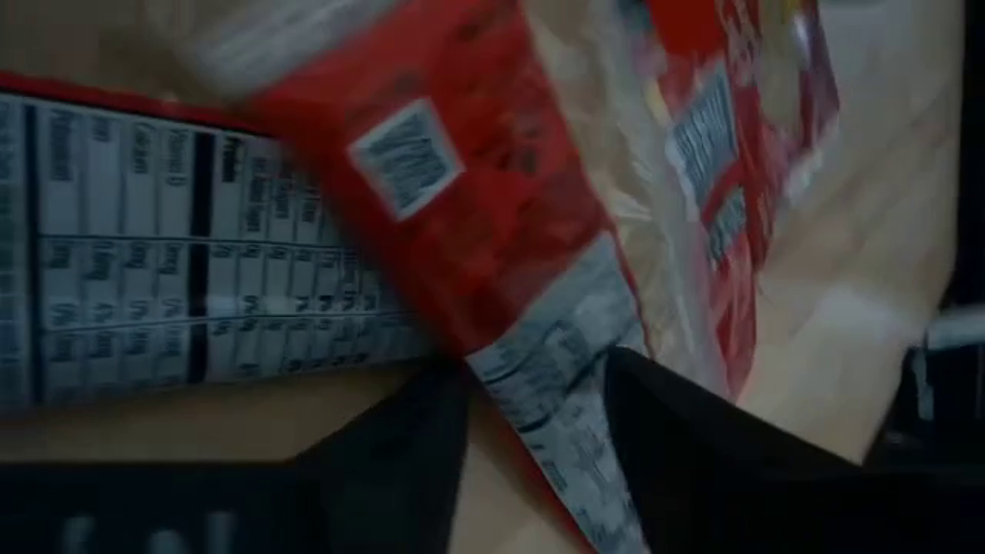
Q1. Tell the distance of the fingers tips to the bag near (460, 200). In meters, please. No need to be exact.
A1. approximately 0.05 m

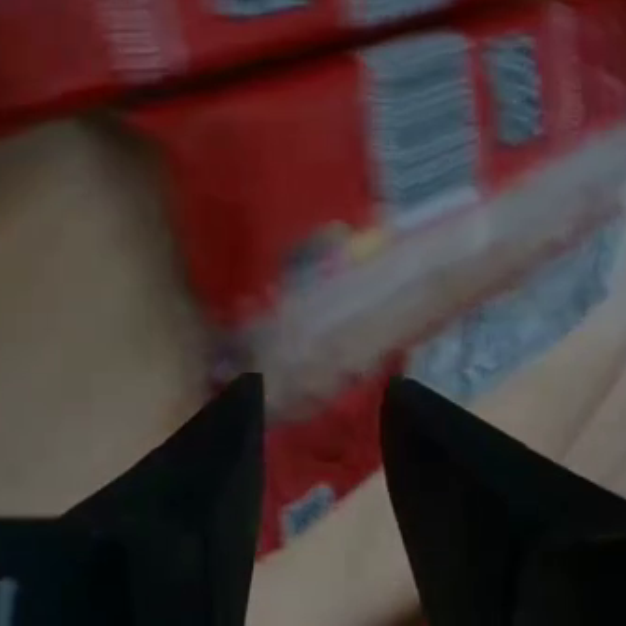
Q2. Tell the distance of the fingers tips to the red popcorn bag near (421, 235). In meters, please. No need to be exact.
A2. approximately 0.04 m

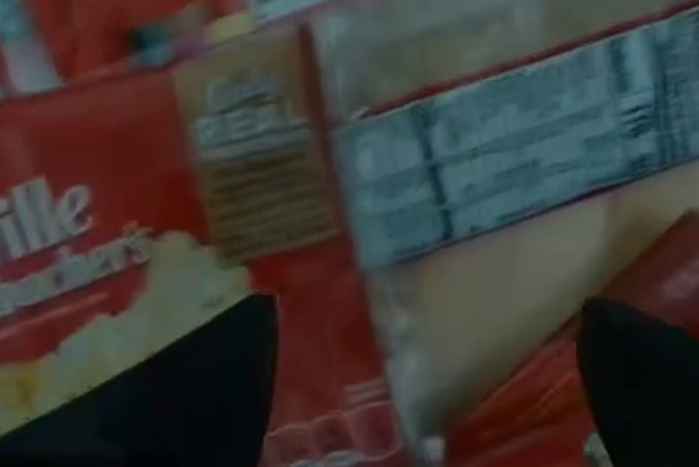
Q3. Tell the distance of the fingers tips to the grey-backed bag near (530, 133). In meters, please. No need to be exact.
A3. approximately 0.07 m

